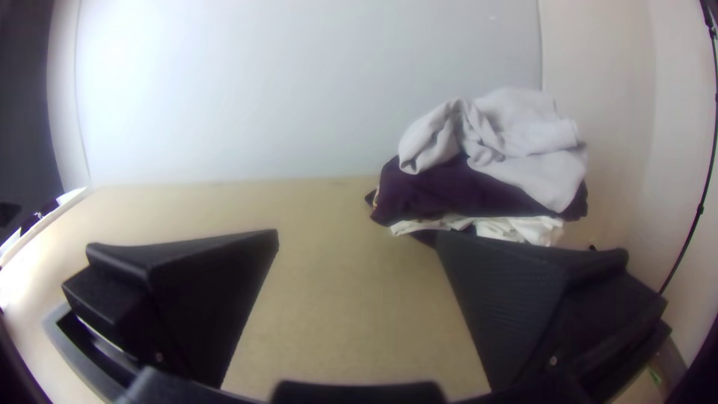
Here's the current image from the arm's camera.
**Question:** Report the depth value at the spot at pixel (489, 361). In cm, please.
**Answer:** about 6.1 cm

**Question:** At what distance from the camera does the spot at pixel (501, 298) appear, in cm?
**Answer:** about 6.1 cm

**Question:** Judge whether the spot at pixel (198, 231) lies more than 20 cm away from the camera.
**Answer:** yes

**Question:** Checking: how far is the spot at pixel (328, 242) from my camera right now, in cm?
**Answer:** about 34.4 cm

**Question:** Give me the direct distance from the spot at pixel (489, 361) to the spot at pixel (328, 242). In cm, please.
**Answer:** about 29.9 cm

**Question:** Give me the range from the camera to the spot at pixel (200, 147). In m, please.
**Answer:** about 0.635 m

